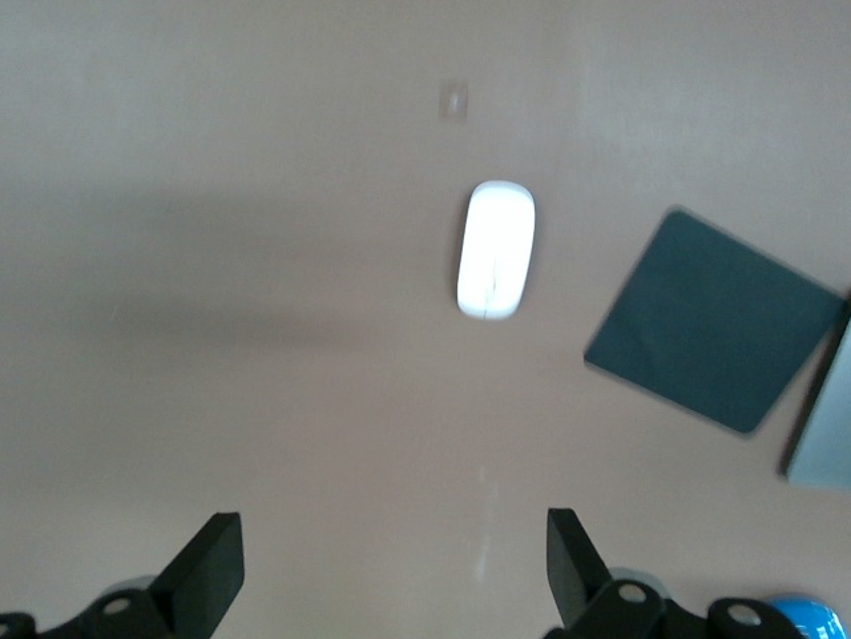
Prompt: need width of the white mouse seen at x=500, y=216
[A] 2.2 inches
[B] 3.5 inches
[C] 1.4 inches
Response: A

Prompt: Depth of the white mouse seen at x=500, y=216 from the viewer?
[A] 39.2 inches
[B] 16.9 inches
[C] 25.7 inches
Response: B

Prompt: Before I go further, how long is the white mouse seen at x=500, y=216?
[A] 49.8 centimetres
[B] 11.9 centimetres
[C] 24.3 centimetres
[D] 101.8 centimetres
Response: B

